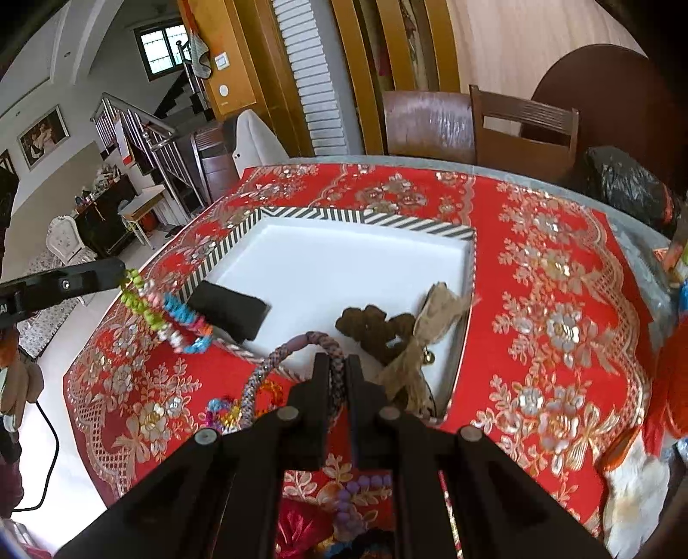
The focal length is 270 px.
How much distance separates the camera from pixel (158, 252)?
0.503 meters.
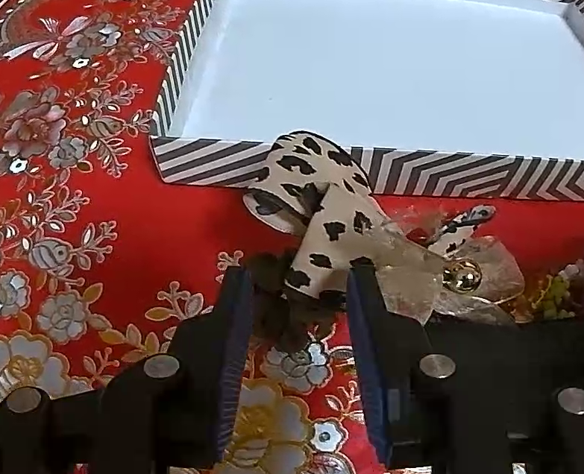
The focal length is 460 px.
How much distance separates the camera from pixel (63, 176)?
0.250 meters.
